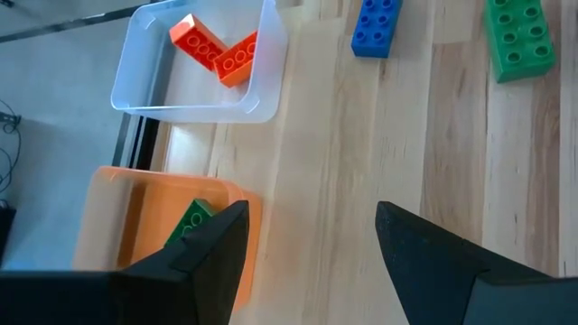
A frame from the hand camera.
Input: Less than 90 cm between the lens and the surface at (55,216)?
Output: No.
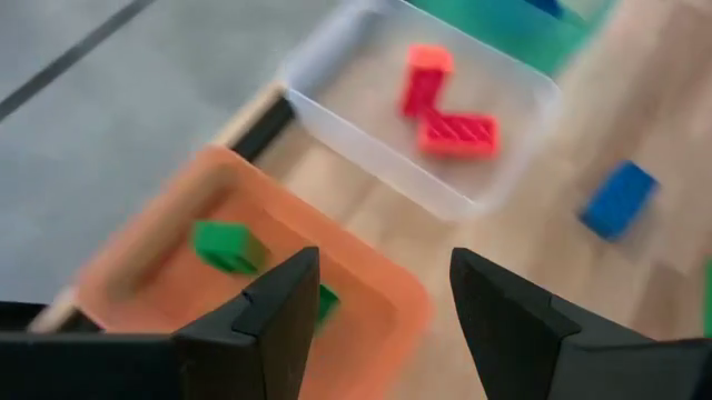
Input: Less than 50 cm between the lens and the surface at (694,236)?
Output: Yes.
